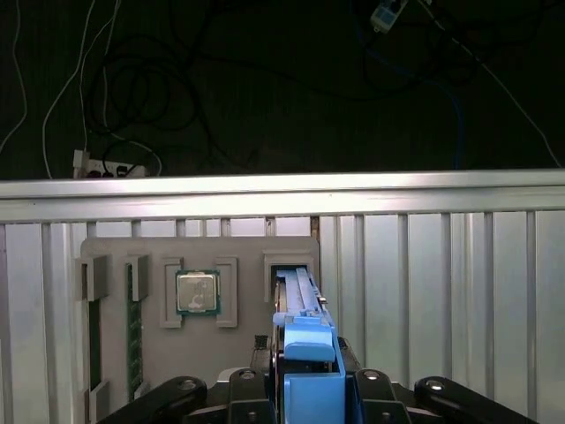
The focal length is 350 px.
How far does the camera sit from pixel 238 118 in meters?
1.138

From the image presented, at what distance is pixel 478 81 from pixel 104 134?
125.5 cm

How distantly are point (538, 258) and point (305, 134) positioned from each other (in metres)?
0.894

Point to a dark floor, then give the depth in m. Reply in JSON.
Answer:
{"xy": [290, 87], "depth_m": 1.140}

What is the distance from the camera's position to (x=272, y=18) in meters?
1.132

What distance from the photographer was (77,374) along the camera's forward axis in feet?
1.024

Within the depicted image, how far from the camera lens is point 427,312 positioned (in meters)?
0.319

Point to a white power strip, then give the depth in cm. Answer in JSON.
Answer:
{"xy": [107, 164], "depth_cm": 110.2}

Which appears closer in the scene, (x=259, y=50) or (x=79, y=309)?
(x=79, y=309)

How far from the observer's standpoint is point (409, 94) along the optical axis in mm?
1152

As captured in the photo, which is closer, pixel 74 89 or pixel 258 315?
pixel 258 315

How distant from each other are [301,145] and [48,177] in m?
0.839

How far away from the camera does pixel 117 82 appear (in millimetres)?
1136

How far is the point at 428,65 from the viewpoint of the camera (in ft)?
3.777

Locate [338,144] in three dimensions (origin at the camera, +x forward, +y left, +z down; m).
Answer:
(1.148, -0.184, -0.237)

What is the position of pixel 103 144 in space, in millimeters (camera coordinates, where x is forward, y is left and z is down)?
(1135, 586, -237)

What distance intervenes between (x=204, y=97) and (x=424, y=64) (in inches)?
28.95

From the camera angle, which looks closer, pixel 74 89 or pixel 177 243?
pixel 177 243

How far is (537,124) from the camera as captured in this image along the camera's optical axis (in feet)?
3.839
